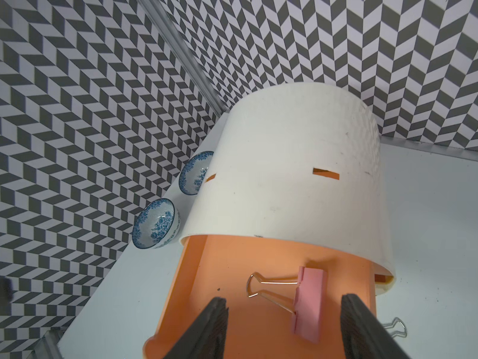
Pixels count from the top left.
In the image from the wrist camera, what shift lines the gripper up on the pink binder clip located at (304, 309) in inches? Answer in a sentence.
The offset is 0.9 inches right and 2.6 inches down.
